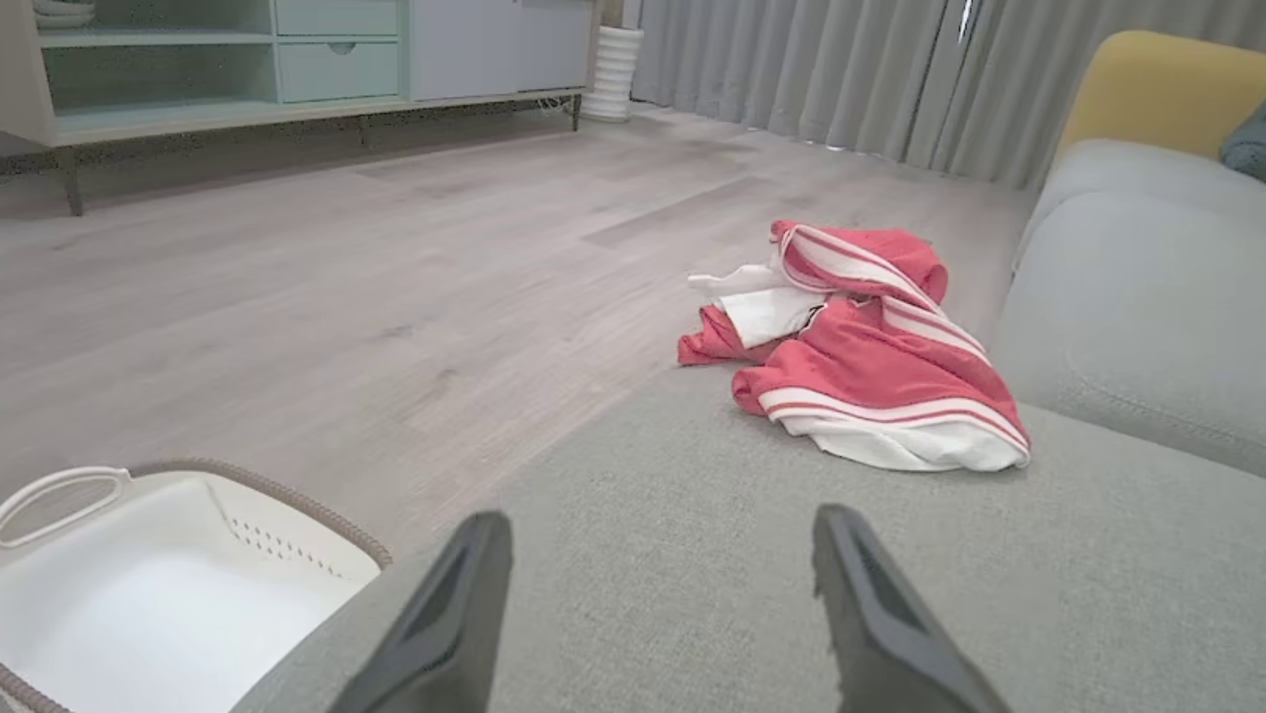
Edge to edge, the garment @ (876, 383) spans 18.9cm.
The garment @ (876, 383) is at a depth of 42.3cm.
